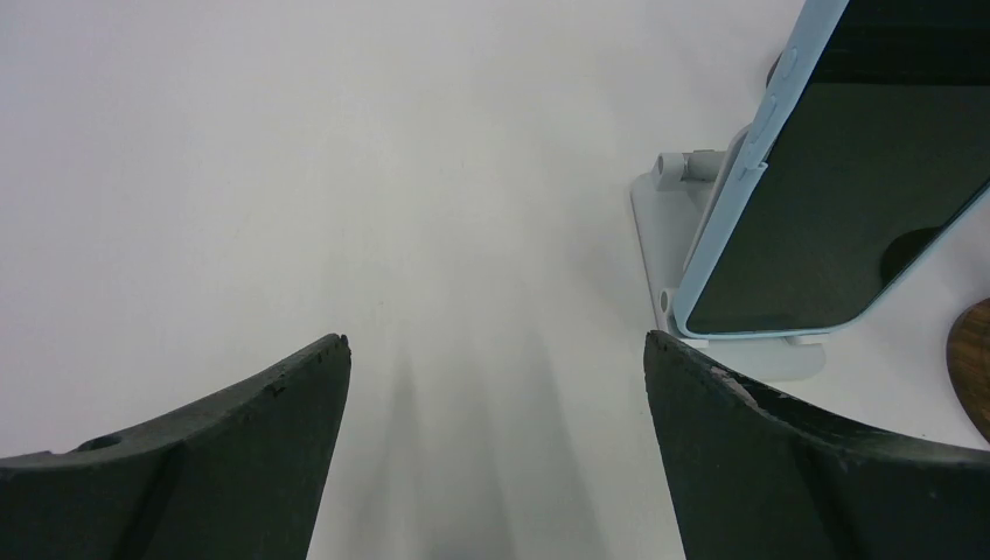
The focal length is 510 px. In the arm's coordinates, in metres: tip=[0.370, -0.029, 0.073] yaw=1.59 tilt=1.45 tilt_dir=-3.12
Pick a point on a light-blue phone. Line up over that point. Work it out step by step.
Light-blue phone: pixel (834, 187)
Where the gripper would land: (503, 411)
Offset right in the image ≈ 0.095 m
Offset up in the image ≈ 0.031 m
Image right, in the arm's axes = (cos(yaw), sin(yaw)) = (cos(1.59), sin(1.59)) = (-0.019, 1.000)
Image up, in the arm's axes = (-sin(yaw), cos(yaw)) = (-1.000, -0.019)
Move = offset right × image right + offset up × image up = 0.095 × (-0.019, 1.000) + 0.031 × (-1.000, -0.019) = (-0.033, 0.094) m
New position = tip + move = (0.370, -0.029) + (-0.033, 0.094) = (0.337, 0.065) m
Distance to move = √((-0.033)² + 0.094²) = 0.100 m
Already lined up (within 0.02 m)? 0.100 ≥ 0.02, so no
